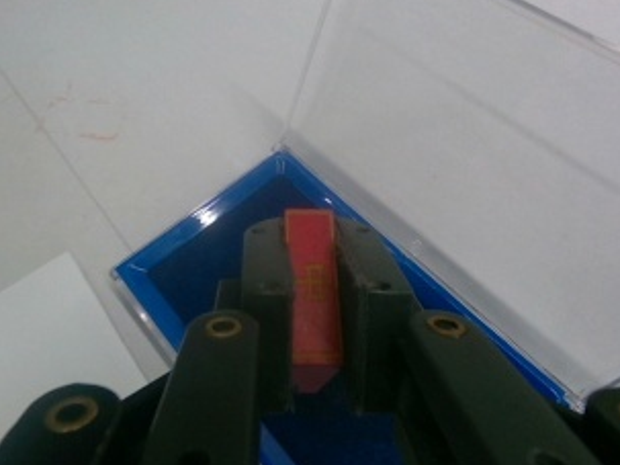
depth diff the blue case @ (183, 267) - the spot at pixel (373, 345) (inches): 3.2
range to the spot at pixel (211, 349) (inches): 2.5
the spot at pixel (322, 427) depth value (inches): 5.3
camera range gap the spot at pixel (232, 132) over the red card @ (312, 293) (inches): 4.7
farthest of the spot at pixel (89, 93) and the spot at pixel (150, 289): spot at pixel (89, 93)
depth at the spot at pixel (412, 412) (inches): 2.8
